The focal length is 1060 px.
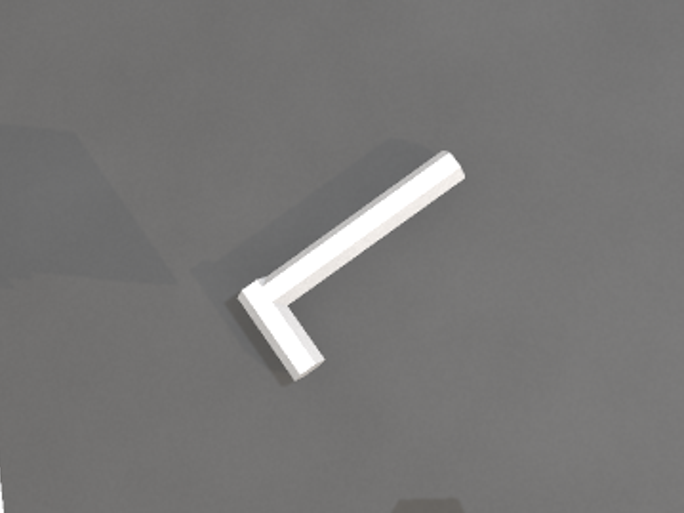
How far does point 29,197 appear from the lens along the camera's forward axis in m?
0.20

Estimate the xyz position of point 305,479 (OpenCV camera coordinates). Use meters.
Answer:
(-0.006, 0.039, 0.185)

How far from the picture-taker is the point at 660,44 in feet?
0.63

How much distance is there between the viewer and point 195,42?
20.0 centimetres

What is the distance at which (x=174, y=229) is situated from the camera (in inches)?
7.65

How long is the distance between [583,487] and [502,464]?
0.046 ft

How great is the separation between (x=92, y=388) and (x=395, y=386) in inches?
2.13

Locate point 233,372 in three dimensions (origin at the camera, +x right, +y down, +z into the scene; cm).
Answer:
(-1.9, 2.1, 18.9)

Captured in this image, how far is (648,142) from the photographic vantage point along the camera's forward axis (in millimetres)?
189

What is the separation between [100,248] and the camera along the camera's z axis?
19.5 cm

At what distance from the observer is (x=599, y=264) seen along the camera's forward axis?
186mm

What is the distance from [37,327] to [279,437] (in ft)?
0.16

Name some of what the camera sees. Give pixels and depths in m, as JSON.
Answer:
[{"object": "hex key", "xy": [334, 254], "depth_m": 0.185}]

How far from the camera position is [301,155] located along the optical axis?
19.4 cm
